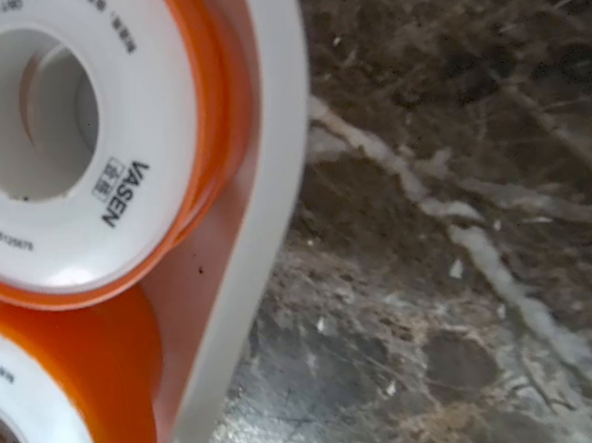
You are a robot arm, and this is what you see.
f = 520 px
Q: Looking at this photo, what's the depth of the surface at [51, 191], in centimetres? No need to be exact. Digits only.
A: 10
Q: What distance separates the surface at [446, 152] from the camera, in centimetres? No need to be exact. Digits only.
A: 14
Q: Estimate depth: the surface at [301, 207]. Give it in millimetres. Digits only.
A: 141
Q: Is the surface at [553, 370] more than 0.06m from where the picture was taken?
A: Yes.
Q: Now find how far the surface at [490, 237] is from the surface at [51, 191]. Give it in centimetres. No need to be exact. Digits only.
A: 10
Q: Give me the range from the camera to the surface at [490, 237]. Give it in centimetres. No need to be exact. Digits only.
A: 14
